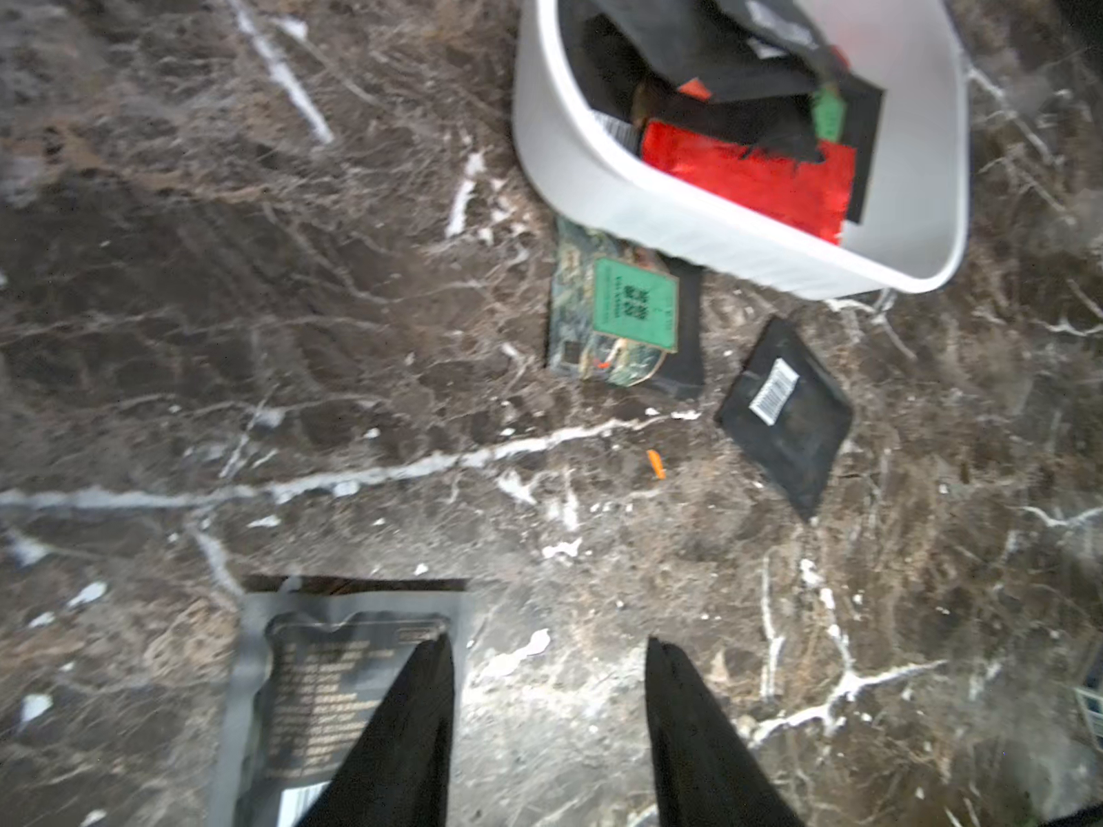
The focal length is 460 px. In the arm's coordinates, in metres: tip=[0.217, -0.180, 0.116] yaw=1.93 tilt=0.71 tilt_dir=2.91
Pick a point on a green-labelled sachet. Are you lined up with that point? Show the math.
Green-labelled sachet: at (629, 305)
Spot straight below the gripper: (450, 562)
Error right in the picture ≈ 0.080 m
Error up in the picture ≈ 0.107 m
Picture right, in the arm's axes = (cos(yaw), sin(yaw)) = (cos(1.93), sin(1.93)) = (-0.352, 0.936)
Picture up, in the arm's axes = (-sin(yaw), cos(yaw)) = (-0.936, -0.352)
Move = error right × picture right + error up × picture up = 0.080 × (-0.352, 0.936) + 0.107 × (-0.936, -0.352) = (-0.128, 0.037) m
Target = tip + move = (0.217, -0.180) + (-0.128, 0.037) = (0.089, -0.143) m
Distance to move = √((-0.128)² + 0.037²) = 0.133 m
Lined up (within 0.02 m)? 0.133 ≥ 0.02, so no
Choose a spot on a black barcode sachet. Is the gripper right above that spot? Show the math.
Black barcode sachet: at (786, 415)
Spot straight below the gripper: (450, 562)
Error right in the picture ≈ 0.188 m
Error up in the picture ≈ 0.061 m
Picture right, in the arm's axes = (cos(yaw), sin(yaw)) = (cos(1.93), sin(1.93)) = (-0.352, 0.936)
Picture up, in the arm's axes = (-sin(yaw), cos(yaw)) = (-0.936, -0.352)
Move = error right × picture right + error up × picture up = 0.188 × (-0.352, 0.936) + 0.061 × (-0.936, -0.352) = (-0.123, 0.154) m
Target = tip + move = (0.217, -0.180) + (-0.123, 0.154) = (0.094, -0.026) m
Distance to move = √((-0.123)² + 0.154²) = 0.197 m
Lined up (within 0.02 m)? 0.197 ≥ 0.02, so no
